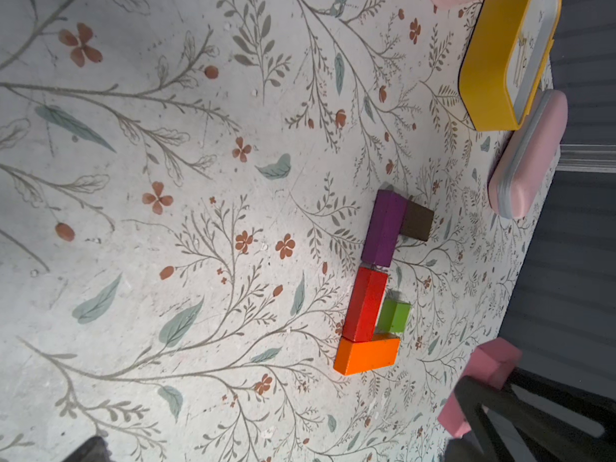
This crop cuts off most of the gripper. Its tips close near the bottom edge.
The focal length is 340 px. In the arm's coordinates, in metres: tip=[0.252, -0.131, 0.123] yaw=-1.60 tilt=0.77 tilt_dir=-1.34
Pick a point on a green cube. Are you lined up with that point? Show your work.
Green cube: pixel (394, 315)
Where the gripper would land if lowered vertically: (134, 325)
Error right in the image ≈ 0.234 m
Error up in the image ≈ -0.061 m (measured in the arm's xy plane; from this camera angle, the point appears above the landing spot)
Image right, in the arm's axes = (cos(yaw), sin(yaw)) = (cos(-1.60), sin(-1.60)) = (-0.029, -1.000)
Image up, in the arm's axes = (-sin(yaw), cos(yaw)) = (1.000, -0.029)
Move = error right · image right + error up · image up = 0.234 · (-0.029, -1.000) + (-0.061) · (1.000, -0.029) = (-0.068, -0.232) m
Goal = tip + move = (0.252, -0.131) + (-0.068, -0.232) = (0.184, -0.363) m
Distance to move = √((-0.068)² + (-0.232)²) = 0.242 m
Lined up (within 0.02 m)? 0.242 ≥ 0.02, so no
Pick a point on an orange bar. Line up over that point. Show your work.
Orange bar: pixel (360, 357)
Where the gripper would land if lowered vertically: (134, 325)
Error right in the image ≈ 0.182 m
Error up in the image ≈ -0.084 m
Image right, in the arm's axes = (cos(yaw), sin(yaw)) = (cos(-1.60), sin(-1.60)) = (-0.029, -1.000)
Image up, in the arm's axes = (-sin(yaw), cos(yaw)) = (1.000, -0.029)
Move = error right · image right + error up · image up = 0.182 · (-0.029, -1.000) + (-0.084) · (1.000, -0.029) = (-0.089, -0.180) m
Goal = tip + move = (0.252, -0.131) + (-0.089, -0.180) = (0.163, -0.311) m
Distance to move = √((-0.089)² + (-0.180)²) = 0.201 m
Lined up to begin with (within 0.02 m)? 0.201 ≥ 0.02, so no
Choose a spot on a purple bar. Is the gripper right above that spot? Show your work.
Purple bar: pixel (390, 203)
Where the gripper would land if lowered vertically: (134, 325)
Error right in the image ≈ 0.205 m
Error up in the image ≈ 0.042 m
Image right, in the arm's axes = (cos(yaw), sin(yaw)) = (cos(-1.60), sin(-1.60)) = (-0.029, -1.000)
Image up, in the arm's axes = (-sin(yaw), cos(yaw)) = (1.000, -0.029)
Move = error right · image right + error up · image up = 0.205 · (-0.029, -1.000) + 0.042 · (1.000, -0.029) = (0.036, -0.206) m
Goal = tip + move = (0.252, -0.131) + (0.036, -0.206) = (0.288, -0.337) m
Distance to move = √(0.036² + (-0.206)²) = 0.209 m
Lined up (within 0.02 m)? 0.209 ≥ 0.02, so no
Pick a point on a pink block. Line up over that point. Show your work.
Pink block: pixel (494, 359)
Where the gripper would land if lowered vertically: (134, 325)
Error right in the image ≈ 0.137 m
Error up in the image ≈ -0.019 m
Image right, in the arm's axes = (cos(yaw), sin(yaw)) = (cos(-1.60), sin(-1.60)) = (-0.029, -1.000)
Image up, in the arm's axes = (-sin(yaw), cos(yaw)) = (1.000, -0.029)
Move = error right · image right + error up · image up = 0.137 · (-0.029, -1.000) + (-0.019) · (1.000, -0.029) = (-0.023, -0.136) m
Goal = tip + move = (0.252, -0.131) + (-0.023, -0.136) = (0.229, -0.267) m
Distance to move = √((-0.023)² + (-0.136)²) = 0.138 m
Lined up to begin with (within 0.02 m)? 0.138 ≥ 0.02, so no
